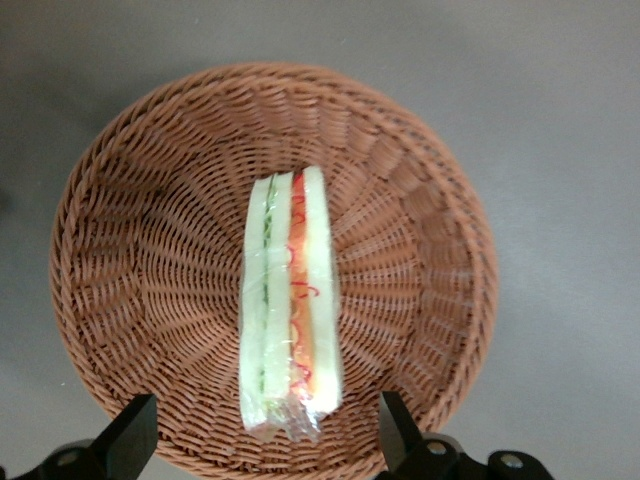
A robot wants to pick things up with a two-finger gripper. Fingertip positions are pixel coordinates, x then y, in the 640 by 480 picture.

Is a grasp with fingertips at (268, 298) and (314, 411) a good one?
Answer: No

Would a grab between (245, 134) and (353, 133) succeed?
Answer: No

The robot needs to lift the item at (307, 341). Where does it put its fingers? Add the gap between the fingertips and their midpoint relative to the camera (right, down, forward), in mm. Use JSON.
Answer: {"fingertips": [[227, 355], [356, 357]], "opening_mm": 70, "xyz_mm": [-17, 60, 209]}

